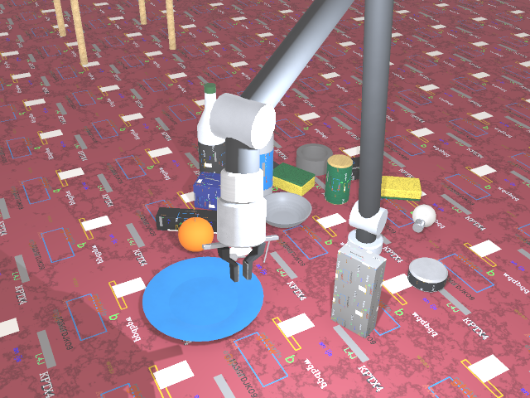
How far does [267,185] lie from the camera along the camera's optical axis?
1548mm

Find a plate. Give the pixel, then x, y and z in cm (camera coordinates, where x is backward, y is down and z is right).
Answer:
[201,300], at (-125.9, 21.8, -13.6)

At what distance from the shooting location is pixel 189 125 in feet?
6.362

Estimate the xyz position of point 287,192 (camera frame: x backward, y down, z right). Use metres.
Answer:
(-1.547, -0.016, 0.060)

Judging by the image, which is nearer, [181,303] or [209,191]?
[181,303]

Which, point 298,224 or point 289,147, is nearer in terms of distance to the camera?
point 298,224

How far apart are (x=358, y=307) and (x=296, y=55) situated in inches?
21.37

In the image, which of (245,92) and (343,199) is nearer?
(245,92)

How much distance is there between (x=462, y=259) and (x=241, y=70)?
1.278m

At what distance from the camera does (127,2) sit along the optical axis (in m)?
3.087

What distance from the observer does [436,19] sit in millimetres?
2917

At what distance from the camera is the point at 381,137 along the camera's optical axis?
1.183 meters

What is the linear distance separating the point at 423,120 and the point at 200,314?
113.8cm

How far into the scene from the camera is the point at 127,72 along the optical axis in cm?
230.6

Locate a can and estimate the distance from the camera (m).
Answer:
(338, 179), 1.520 m

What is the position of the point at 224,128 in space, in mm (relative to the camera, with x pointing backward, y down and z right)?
(-798, -96, -55)

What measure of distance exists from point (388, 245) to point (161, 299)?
56.1cm

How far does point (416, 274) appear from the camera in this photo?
129.1cm

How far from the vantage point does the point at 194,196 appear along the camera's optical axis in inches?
60.27
